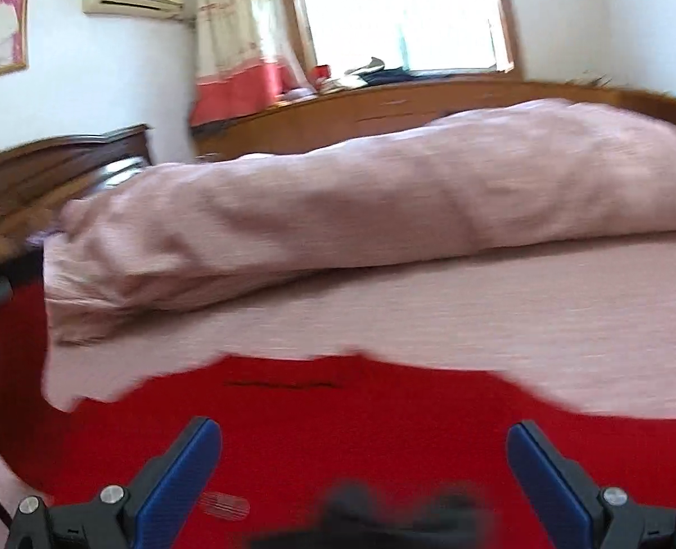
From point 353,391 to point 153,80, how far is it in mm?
2436

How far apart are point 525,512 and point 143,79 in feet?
8.31

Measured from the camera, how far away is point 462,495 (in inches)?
6.38

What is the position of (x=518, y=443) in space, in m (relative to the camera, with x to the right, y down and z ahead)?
(0.057, 0.052, 0.088)

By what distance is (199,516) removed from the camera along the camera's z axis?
0.618 feet

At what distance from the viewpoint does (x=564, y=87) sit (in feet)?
4.77

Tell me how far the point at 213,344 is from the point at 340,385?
0.19 m

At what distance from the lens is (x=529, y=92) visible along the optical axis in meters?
1.59

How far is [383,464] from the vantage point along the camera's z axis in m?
0.20

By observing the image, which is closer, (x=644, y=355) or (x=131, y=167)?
(x=644, y=355)

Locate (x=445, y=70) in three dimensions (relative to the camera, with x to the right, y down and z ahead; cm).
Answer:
(70.0, -144.8, 201.3)

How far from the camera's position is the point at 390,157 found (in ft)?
1.33

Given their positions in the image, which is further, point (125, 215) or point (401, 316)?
point (125, 215)

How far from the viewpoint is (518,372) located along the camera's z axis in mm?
249

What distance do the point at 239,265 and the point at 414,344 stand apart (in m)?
0.24

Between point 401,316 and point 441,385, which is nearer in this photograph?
point 441,385

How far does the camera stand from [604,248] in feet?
1.22

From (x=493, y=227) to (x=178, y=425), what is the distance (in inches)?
16.10

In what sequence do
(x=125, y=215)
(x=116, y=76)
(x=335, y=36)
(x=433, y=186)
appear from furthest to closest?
(x=335, y=36) > (x=116, y=76) > (x=125, y=215) > (x=433, y=186)

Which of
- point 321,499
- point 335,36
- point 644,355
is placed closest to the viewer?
point 321,499

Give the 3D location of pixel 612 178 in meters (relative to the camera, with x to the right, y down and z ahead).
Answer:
(0.375, -0.151, 0.356)

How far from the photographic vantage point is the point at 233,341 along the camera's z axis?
0.39m

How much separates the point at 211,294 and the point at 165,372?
0.427ft
